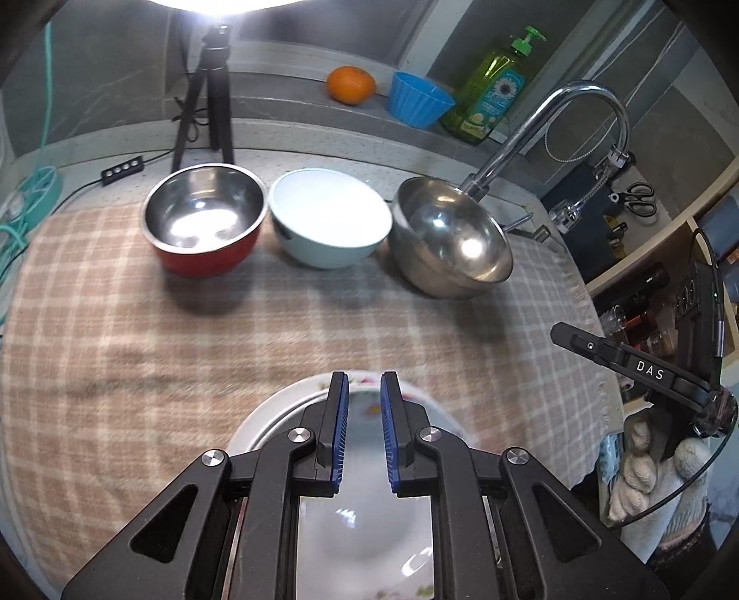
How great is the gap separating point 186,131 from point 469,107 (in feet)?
1.451

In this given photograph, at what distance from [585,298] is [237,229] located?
25.25 inches

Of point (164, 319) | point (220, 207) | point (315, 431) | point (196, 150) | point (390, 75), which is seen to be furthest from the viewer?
point (390, 75)

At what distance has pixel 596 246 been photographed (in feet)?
1.584

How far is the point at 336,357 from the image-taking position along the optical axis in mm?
235

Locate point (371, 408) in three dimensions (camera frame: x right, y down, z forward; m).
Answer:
(0.005, 0.068, 0.181)

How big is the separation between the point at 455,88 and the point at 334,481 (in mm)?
645

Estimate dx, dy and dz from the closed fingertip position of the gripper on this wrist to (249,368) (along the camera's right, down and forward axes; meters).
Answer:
(-0.089, 0.014, 0.074)

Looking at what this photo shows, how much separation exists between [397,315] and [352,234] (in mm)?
97

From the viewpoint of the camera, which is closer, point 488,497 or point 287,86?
point 488,497

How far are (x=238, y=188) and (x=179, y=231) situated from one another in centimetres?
6.8

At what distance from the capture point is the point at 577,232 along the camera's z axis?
524 mm

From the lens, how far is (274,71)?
0.338 metres

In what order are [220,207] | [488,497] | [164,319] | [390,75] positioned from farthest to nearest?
[390,75], [220,207], [164,319], [488,497]

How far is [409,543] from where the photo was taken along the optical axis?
0.168m

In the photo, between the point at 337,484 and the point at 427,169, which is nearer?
the point at 337,484

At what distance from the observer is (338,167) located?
40.6cm

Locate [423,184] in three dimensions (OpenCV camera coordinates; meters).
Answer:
(0.066, -0.136, 0.293)

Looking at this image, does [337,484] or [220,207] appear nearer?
[337,484]

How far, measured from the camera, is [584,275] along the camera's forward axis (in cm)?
51.5

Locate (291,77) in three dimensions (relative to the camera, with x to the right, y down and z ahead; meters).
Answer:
(-0.125, -0.388, 0.354)

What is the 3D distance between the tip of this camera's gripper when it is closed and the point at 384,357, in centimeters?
12.2

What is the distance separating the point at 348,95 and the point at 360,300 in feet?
1.018

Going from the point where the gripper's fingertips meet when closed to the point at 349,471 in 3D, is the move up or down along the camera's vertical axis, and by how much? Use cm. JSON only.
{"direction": "down", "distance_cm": 8.7}

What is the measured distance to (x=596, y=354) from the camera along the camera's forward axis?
155 mm

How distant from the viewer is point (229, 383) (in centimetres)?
19.5

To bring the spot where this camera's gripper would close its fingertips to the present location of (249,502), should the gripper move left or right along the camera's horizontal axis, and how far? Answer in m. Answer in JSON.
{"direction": "left", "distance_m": 0.026}
